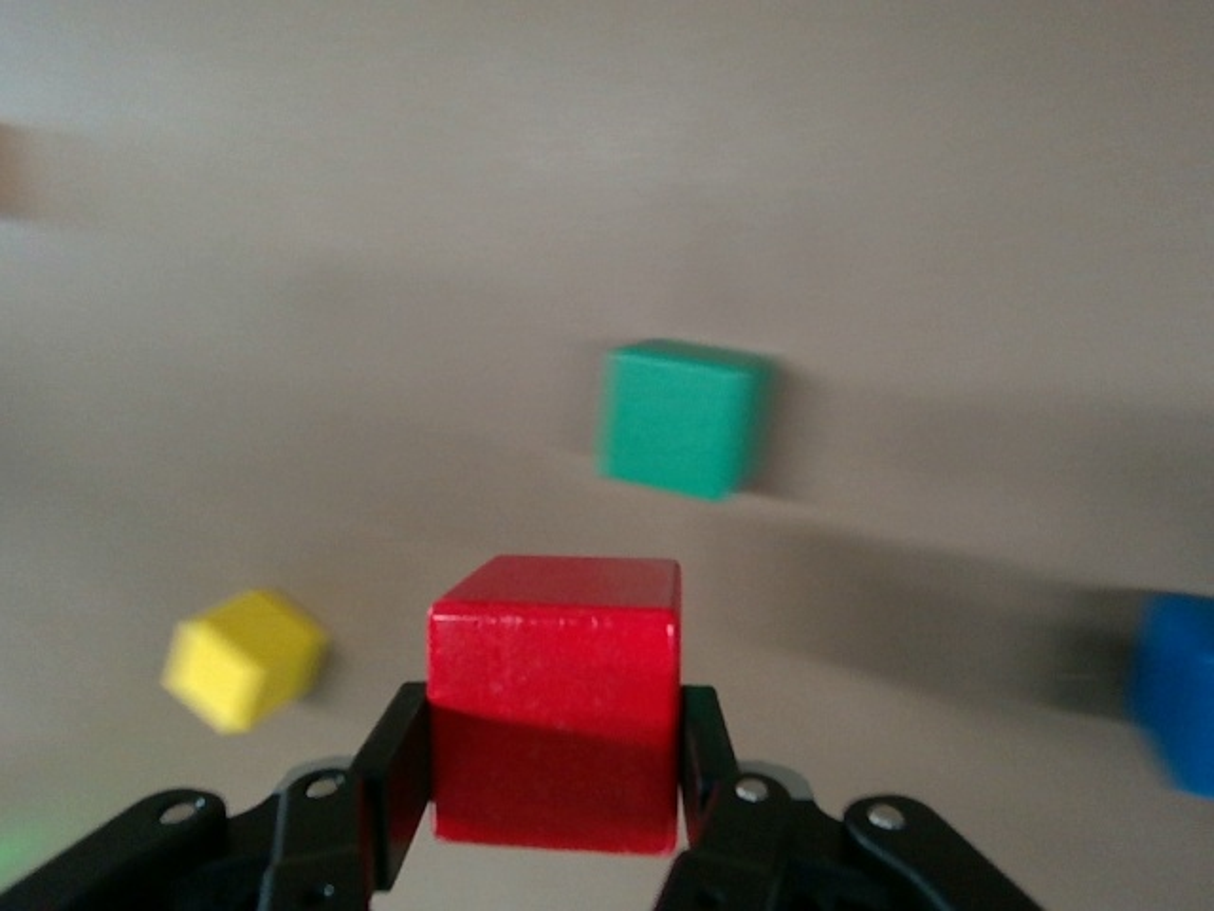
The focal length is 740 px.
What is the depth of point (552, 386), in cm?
32.7
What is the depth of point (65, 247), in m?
0.421
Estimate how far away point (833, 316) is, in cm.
27.9
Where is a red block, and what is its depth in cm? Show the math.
Pixel: (554, 701)
Edge pixels: (427, 701), (677, 707)
Size in pixels = √((677 - 427)² + (707 - 701)²) = 250 px
Real size ≈ 5.0 cm
Depth = focal length · real size / size in pixels = 740 · 5.0 / 250 = 14.8 cm
